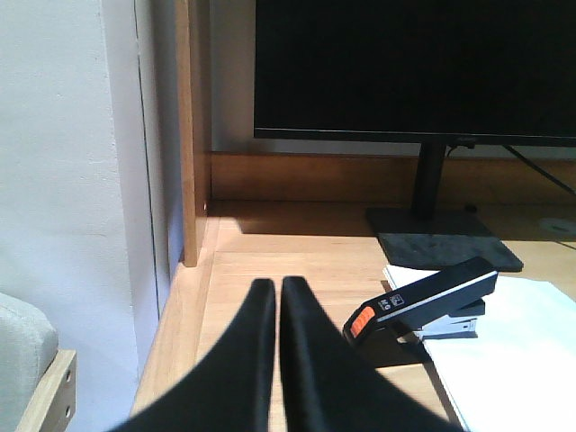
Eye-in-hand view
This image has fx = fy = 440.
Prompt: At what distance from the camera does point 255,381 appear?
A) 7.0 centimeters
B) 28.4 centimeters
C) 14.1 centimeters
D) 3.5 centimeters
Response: A

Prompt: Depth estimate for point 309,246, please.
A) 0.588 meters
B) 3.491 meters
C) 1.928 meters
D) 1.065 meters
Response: A

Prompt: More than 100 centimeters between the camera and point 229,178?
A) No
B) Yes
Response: A

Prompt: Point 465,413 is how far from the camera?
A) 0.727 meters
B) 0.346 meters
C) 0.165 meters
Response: B

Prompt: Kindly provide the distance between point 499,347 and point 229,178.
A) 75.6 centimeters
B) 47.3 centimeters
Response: B

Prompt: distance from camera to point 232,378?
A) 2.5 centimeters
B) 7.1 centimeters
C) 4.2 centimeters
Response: B

